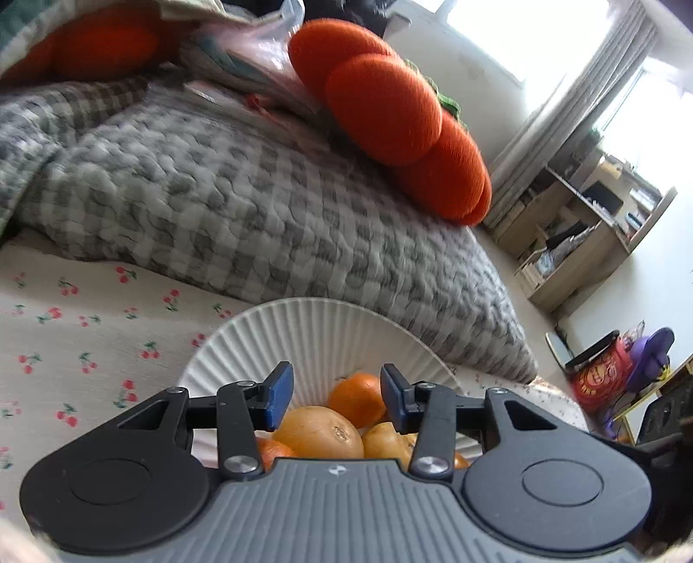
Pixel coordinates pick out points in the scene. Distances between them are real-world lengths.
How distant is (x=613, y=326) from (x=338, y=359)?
6.281 feet

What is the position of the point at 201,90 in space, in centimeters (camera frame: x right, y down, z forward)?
(-14.8, -22.7, 28.0)

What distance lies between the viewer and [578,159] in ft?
5.911

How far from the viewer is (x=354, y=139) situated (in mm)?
304

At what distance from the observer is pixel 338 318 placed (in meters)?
0.224

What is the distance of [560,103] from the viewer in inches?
56.65

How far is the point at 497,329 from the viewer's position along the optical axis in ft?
1.073

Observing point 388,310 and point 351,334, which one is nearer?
point 351,334

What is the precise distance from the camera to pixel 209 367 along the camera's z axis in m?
0.154

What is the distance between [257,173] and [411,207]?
0.193m

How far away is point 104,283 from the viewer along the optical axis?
185 mm

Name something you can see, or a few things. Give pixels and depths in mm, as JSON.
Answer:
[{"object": "mandarin", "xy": [355, 397], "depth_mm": 184}, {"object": "bowl", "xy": [329, 328], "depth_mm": 219}]

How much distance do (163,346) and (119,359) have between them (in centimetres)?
3.2

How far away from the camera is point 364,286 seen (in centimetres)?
26.0

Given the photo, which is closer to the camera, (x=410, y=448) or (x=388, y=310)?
(x=410, y=448)

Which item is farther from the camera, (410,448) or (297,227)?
(297,227)

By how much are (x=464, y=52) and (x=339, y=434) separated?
7.556 ft

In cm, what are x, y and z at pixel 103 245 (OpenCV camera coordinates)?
(-16.7, -3.7, 18.7)
